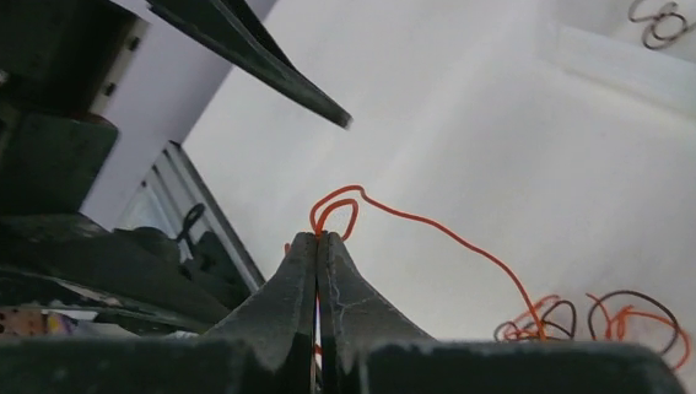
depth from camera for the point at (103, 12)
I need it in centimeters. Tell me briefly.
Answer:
The point at (103, 12) has a depth from the camera of 18.5 centimeters.
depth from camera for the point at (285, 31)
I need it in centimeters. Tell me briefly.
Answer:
The point at (285, 31) has a depth from the camera of 66.0 centimeters.
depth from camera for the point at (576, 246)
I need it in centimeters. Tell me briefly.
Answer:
The point at (576, 246) has a depth from the camera of 35.5 centimeters.
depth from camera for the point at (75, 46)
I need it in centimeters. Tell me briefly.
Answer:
The point at (75, 46) has a depth from the camera of 18.3 centimeters.
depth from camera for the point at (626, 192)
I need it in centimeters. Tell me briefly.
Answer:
The point at (626, 192) has a depth from the camera of 34.6 centimeters.
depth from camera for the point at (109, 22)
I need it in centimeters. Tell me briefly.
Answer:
The point at (109, 22) has a depth from the camera of 18.7 centimeters.
